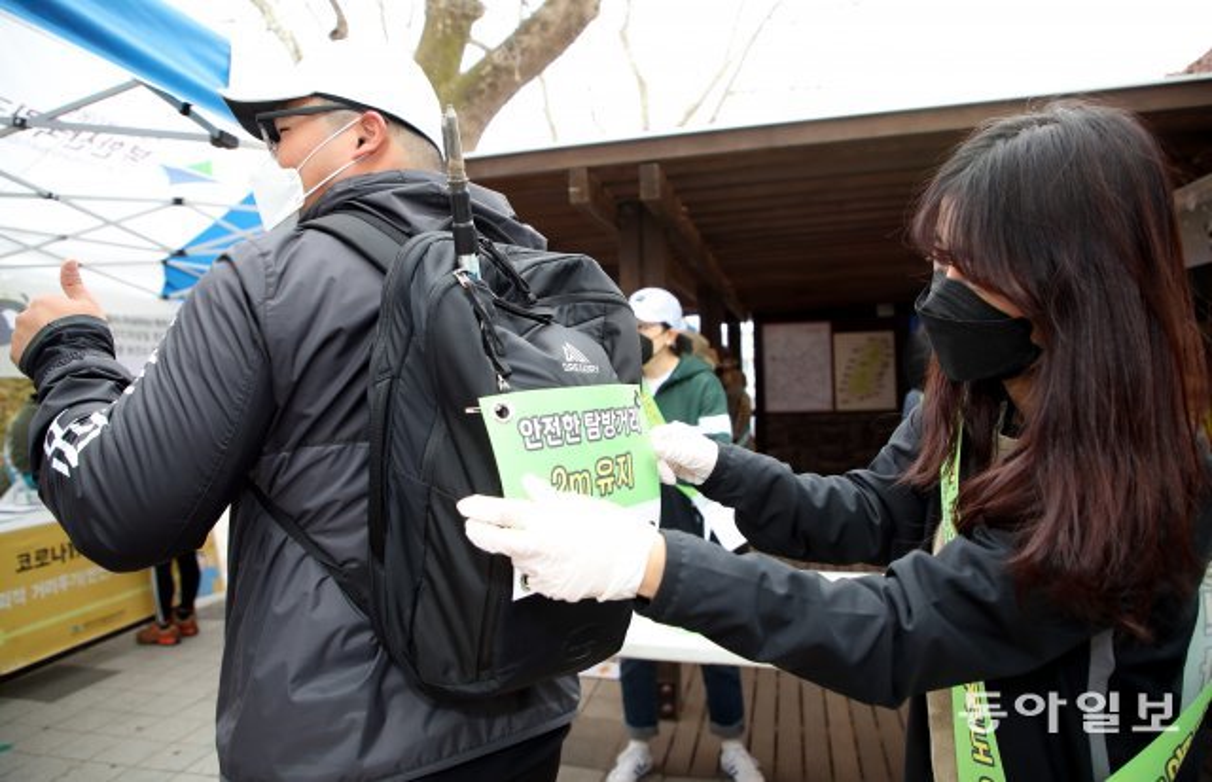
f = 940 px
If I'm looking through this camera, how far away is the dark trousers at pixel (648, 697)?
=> 248.0 centimetres.
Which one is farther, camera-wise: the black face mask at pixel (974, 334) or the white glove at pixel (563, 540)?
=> The black face mask.
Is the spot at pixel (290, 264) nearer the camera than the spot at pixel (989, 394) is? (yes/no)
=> Yes.
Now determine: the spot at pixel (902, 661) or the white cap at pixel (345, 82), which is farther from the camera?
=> The white cap at pixel (345, 82).
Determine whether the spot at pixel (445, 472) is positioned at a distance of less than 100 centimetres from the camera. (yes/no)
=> Yes.
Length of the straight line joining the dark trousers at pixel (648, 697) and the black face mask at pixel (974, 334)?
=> 172.6 centimetres.
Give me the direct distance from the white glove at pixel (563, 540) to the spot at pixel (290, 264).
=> 38.4 centimetres.
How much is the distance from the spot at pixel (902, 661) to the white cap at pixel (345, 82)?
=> 83.2 centimetres.
